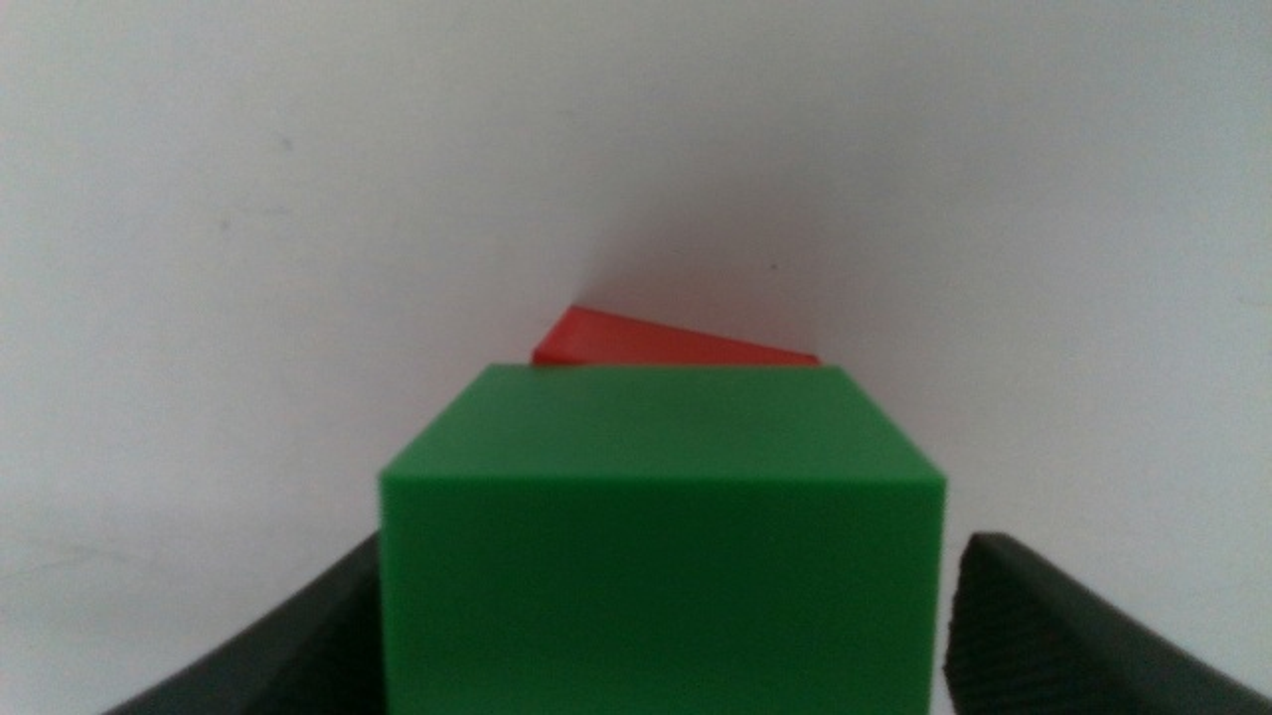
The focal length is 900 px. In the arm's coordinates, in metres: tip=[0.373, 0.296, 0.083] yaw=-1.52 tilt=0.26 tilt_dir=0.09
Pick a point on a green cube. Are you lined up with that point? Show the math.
Green cube: pixel (660, 535)
Where the gripper would land: (678, 604)
Error right in the image ≈ -0.002 m
Error up in the image ≈ 0.018 m
Image right, in the arm's axes = (cos(yaw), sin(yaw)) = (cos(-1.52), sin(-1.52)) = (0.051, -0.999)
Image up, in the arm's axes = (-sin(yaw), cos(yaw)) = (0.999, 0.051)
Move = error right × image right + error up × image up = -0.002 × (0.051, -0.999) + 0.018 × (0.999, 0.051) = (0.018, 0.003) m
Goal = tip + move = (0.373, 0.296) + (0.018, 0.003) = (0.391, 0.299) m
Distance to move = √(0.018² + 0.003²) = 0.018 m
Lined up (within 0.02 m)? 0.018 < 0.02, so yes
